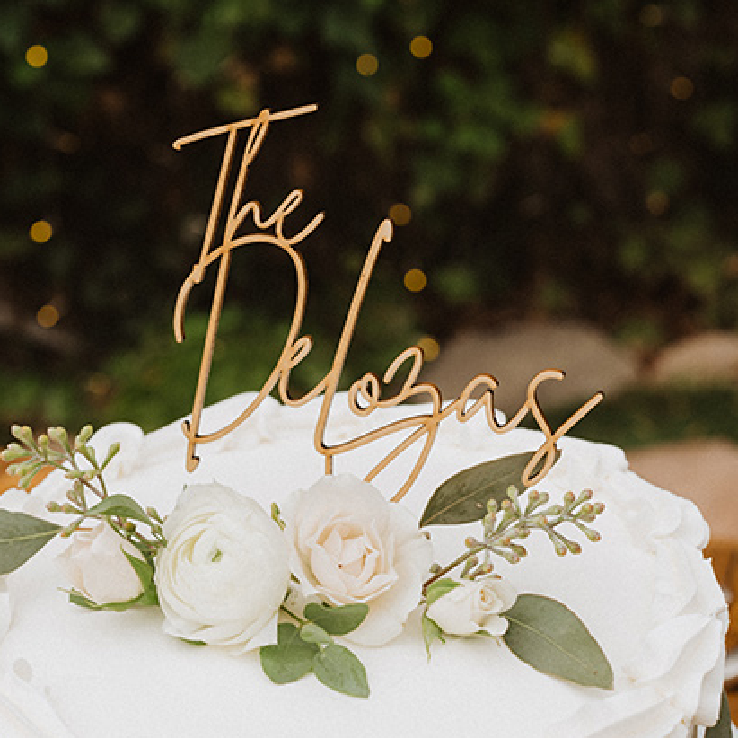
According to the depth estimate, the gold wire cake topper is 574 mm from the camera.
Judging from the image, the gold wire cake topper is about 148 mm long.
